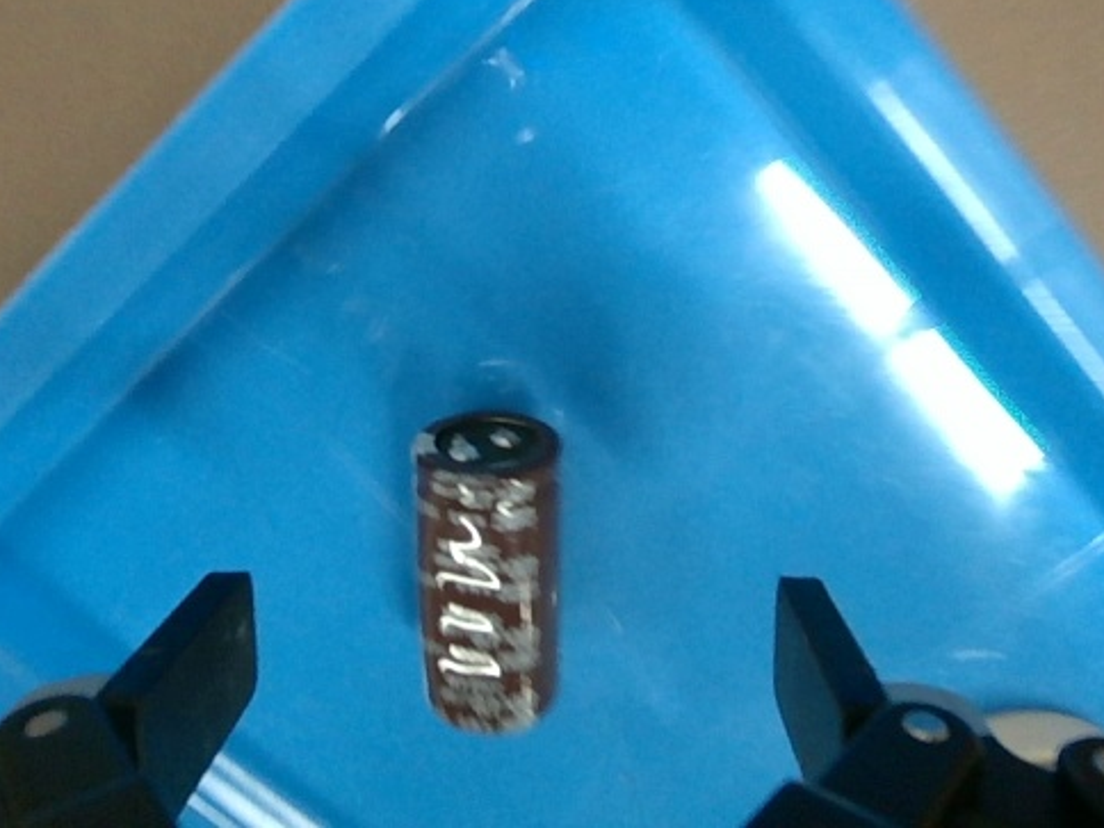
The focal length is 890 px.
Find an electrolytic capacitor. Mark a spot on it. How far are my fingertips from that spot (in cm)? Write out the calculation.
Where the fingertips would meet: pixel (515, 624), depth ≈ 16.4 cm
Electrolytic capacitor: pixel (491, 569), depth ≈ 17.9 cm
Ahead = object depth − fingertip depth = 17.9 − 16.4 = 1.5 cm
Right of the fingertips ≈ -0.6 cm
Down from the fingertips ≈ -0.6 cm
Total distance = √(ahead² + right² + down²) = √(1.5² + (-0.6)² + (-0.6)²) = 1.7 cm
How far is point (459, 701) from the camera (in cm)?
18.9
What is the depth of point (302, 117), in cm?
14.3
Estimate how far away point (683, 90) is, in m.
0.171
